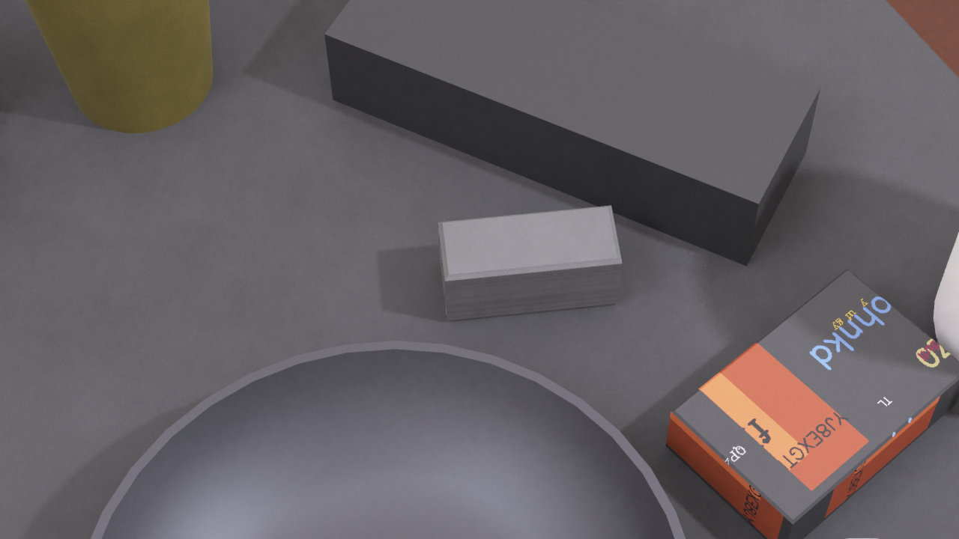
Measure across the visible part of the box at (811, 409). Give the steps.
Physical size ~ 8.1 cm
Endpoints: (716, 493), (911, 322)
Size in the image = sqrt((911 - 716)**2 + (493 - 322)**2) = 259 px
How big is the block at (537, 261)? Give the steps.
Physical size ~ 5.7 cm
Endpoints: (441, 271), (620, 253)
Size in the image = sqrt((620 - 441)**2 + (271 - 253)**2) = 180 px
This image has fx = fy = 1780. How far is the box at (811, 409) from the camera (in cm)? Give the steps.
Depth = focal length * physical size / size in the image = 1780 * 8.1 / 259 = 55.7 cm
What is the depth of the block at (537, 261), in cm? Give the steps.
Depth = focal length * physical size / size in the image = 1780 * 5.7 / 180 = 56.4 cm
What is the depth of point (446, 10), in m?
0.612
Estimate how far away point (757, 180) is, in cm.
56.9
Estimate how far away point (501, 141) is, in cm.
60.5
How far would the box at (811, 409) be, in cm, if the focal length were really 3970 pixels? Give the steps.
Depth = focal length * physical size / size in the image = 3970 * 8.1 / 259 = 124.2 cm
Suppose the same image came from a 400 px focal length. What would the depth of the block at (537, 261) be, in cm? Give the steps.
Depth = focal length * physical size / size in the image = 400 * 5.7 / 180 = 12.7 cm
